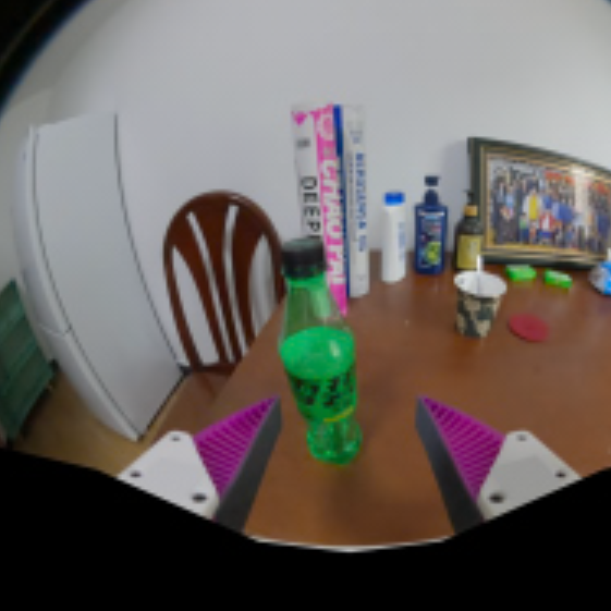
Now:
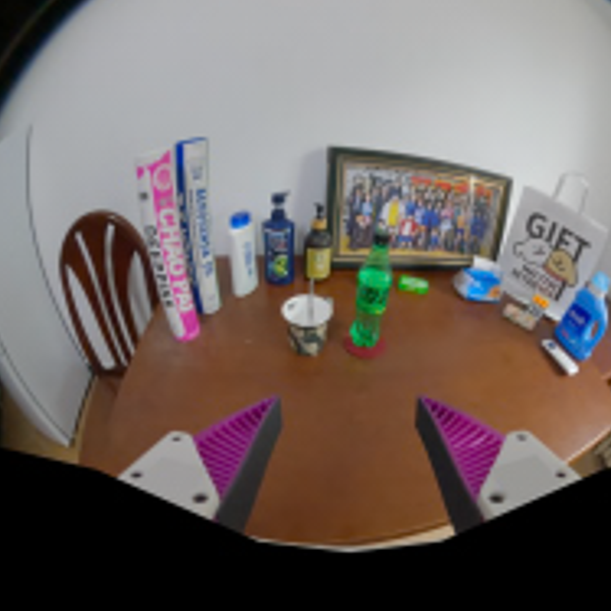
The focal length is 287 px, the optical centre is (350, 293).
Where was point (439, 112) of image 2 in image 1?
[555, 110]
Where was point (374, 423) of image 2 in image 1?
[554, 404]
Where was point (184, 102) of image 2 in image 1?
[314, 91]
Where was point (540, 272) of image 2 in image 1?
out of view
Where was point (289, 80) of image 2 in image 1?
[420, 73]
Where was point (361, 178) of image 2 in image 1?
[501, 170]
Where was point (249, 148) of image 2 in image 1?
[389, 138]
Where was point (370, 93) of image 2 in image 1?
[496, 89]
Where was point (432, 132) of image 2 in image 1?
[554, 129]
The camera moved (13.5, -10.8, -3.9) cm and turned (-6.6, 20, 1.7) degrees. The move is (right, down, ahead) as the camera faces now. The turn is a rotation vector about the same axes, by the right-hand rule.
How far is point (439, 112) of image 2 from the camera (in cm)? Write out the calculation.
Same point in image 1: (555, 110)
Lens distortion: too large to triangulate
Depth by eye ≈ 70.7 cm
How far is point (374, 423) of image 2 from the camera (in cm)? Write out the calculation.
Same point in image 1: (554, 404)
Lens distortion: too large to triangulate
Depth by eye ≈ 45.3 cm
